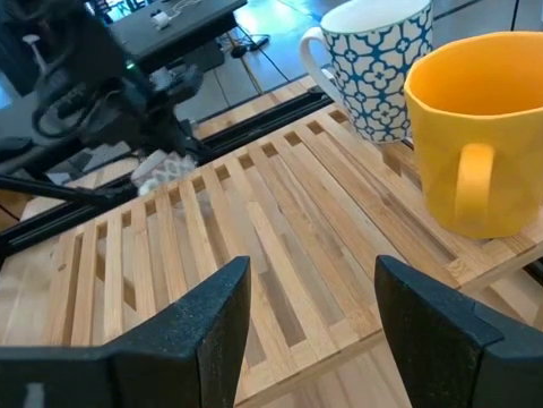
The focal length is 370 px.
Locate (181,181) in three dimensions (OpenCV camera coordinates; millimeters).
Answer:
(-95, -23, 392)

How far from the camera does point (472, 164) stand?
17.1 cm

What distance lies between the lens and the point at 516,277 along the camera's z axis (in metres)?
0.371

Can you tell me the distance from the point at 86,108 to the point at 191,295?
39.8cm

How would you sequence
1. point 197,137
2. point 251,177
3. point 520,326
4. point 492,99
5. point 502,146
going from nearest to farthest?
point 520,326, point 502,146, point 492,99, point 251,177, point 197,137

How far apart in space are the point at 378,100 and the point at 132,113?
267 millimetres

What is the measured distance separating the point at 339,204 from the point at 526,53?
0.505 ft

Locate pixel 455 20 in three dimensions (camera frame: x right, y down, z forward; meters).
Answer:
(1.385, -1.374, 2.700)

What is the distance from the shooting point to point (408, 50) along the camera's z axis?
0.851ft

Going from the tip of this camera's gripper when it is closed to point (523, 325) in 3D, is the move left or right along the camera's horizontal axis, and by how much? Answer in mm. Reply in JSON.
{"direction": "right", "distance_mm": 31}

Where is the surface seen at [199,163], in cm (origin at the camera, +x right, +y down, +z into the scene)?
(-13.8, -7.7, 71.2)

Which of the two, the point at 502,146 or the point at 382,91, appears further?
the point at 382,91

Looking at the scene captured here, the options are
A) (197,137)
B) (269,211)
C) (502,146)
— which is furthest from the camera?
(197,137)

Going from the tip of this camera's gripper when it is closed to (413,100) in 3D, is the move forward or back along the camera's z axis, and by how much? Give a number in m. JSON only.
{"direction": "forward", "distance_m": 0.079}

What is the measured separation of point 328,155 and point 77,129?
0.290m

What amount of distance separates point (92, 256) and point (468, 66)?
0.341 metres

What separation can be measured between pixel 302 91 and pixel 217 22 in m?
0.383

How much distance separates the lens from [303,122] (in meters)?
0.397

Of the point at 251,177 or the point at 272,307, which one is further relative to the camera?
the point at 251,177

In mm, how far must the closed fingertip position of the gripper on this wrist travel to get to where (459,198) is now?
106

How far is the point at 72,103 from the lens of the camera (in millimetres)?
401

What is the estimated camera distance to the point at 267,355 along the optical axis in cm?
22.4

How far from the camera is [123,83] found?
401mm

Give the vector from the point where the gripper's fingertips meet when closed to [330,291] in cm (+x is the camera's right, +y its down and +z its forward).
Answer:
(2.6, 3.9, 13.2)

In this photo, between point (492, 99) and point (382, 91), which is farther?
point (382, 91)

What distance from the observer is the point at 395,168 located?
0.309 m

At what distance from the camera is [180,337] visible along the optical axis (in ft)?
0.201
